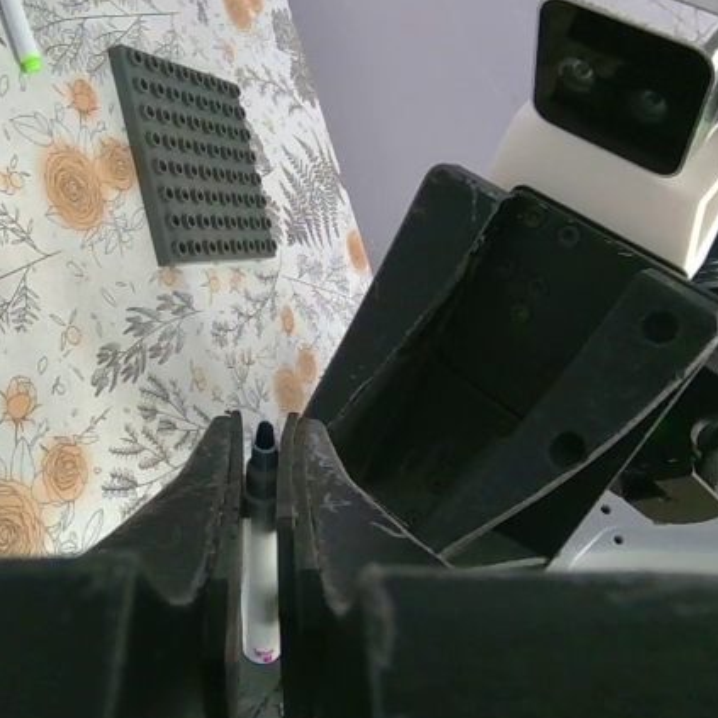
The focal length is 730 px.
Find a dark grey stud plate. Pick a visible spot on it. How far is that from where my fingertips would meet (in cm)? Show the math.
Where the fingertips would meet: pixel (271, 436), depth ≈ 14.9 cm
Dark grey stud plate: pixel (192, 155), depth ≈ 45.3 cm
Forward = object depth - fingertip depth = 45.3 - 14.9 = 30.4 cm
Right of the fingertips ≈ -5.3 cm
Down from the fingertips ≈ -13.6 cm
Distance = sqrt(forward^2 + right^2 + down^2) = sqrt(30.4^2 + (-5.3)^2 + (-13.6)^2) = 33.7 cm
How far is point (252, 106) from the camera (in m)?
0.558
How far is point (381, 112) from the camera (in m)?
0.714
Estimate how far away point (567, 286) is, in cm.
17.7
